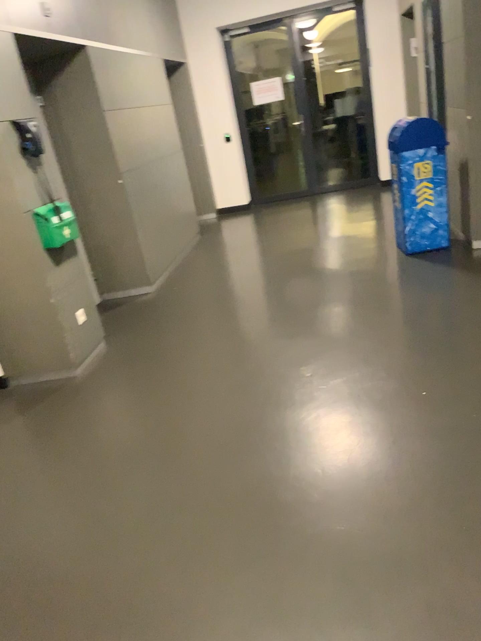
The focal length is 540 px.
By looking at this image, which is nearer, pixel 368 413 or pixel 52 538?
pixel 52 538

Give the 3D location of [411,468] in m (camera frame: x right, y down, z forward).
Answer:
(0.66, 0.60, 2.07)

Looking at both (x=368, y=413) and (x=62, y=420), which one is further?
(x=62, y=420)

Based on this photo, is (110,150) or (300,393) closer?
(300,393)

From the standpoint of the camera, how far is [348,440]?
2311mm

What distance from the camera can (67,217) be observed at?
342cm

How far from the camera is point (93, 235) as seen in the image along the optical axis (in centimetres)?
468

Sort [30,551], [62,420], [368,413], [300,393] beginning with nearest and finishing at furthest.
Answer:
[30,551]
[368,413]
[300,393]
[62,420]

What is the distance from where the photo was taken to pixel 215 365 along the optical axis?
3.24 metres

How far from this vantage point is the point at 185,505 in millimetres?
2127

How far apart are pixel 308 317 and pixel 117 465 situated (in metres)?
1.69

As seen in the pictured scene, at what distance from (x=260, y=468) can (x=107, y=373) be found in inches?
61.8

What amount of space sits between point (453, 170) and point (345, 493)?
9.92 feet

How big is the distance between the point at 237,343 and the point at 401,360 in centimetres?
108

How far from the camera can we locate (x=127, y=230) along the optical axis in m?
4.76

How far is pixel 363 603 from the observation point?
1572mm

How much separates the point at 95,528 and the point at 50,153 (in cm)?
333

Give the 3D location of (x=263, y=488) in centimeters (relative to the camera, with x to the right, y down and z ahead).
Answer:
(9, 70, 213)

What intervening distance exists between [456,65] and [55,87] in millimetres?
3043

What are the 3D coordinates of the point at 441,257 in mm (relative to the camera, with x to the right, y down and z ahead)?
(1611, -444, 4277)

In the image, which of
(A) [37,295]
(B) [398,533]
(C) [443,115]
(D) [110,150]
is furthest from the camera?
(D) [110,150]

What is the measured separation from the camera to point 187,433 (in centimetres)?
261

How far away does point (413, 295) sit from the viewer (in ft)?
12.0
